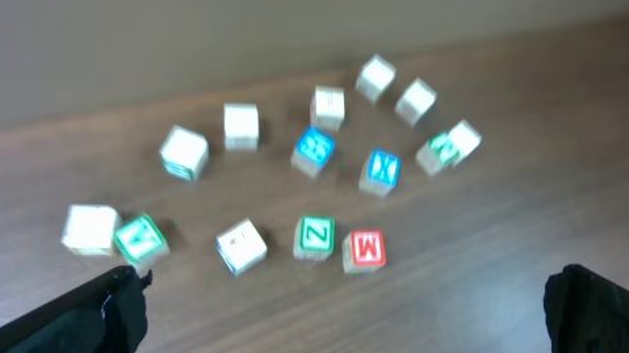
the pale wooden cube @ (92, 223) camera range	327 millimetres
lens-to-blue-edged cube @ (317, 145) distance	412 millimetres
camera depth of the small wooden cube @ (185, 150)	375 millimetres
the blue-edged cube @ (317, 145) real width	32 millimetres
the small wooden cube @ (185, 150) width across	38 millimetres
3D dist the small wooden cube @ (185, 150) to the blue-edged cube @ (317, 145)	119 millimetres
